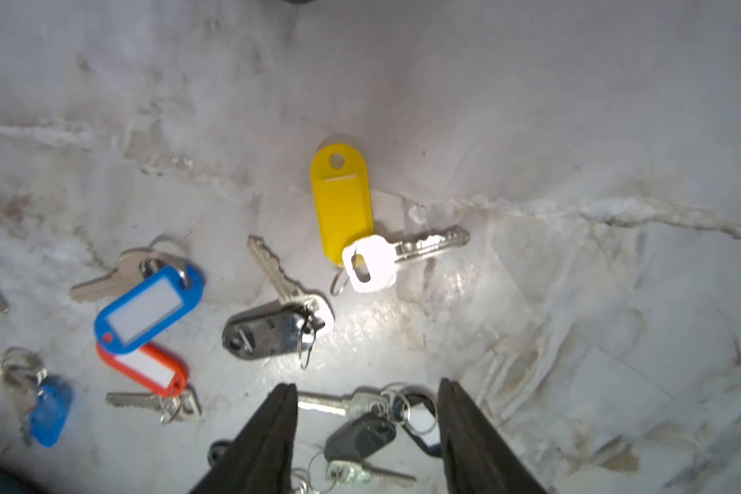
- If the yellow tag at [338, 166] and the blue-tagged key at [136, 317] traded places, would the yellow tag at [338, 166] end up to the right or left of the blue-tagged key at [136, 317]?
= left
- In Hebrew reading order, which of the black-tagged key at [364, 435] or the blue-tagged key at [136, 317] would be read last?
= the blue-tagged key
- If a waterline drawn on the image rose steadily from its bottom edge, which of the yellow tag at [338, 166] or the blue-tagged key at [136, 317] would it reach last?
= the yellow tag
